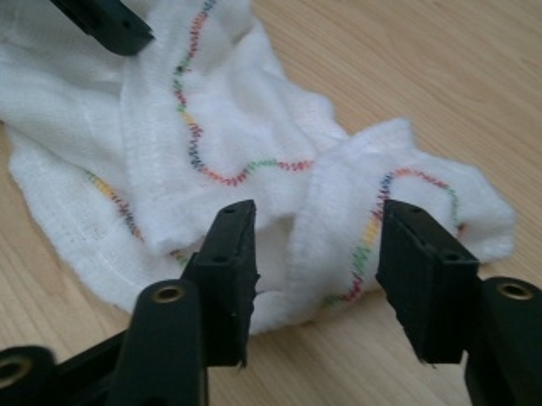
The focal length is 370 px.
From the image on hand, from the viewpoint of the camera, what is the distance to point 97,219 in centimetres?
14.2

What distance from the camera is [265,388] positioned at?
12.8cm

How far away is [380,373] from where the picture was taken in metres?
0.133

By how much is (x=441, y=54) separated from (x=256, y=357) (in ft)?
0.712

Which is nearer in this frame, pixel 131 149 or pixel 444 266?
pixel 444 266

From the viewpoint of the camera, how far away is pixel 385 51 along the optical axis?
230 millimetres

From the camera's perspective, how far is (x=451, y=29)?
25.0 centimetres

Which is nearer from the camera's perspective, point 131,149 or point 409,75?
point 131,149

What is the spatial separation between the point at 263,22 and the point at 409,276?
0.206 meters

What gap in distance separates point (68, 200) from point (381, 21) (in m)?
0.222

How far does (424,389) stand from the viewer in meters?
0.131

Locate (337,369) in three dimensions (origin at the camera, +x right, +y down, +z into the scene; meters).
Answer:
(0.024, 0.061, 0.133)

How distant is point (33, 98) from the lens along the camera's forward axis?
15.5 cm

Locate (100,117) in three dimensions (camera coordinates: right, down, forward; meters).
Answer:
(-0.069, -0.035, 0.152)

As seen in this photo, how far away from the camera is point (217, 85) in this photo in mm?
176

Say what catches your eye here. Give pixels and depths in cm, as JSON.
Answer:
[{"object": "cloth", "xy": [185, 127], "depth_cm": 15.2}]

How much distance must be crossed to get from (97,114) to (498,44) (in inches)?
10.14
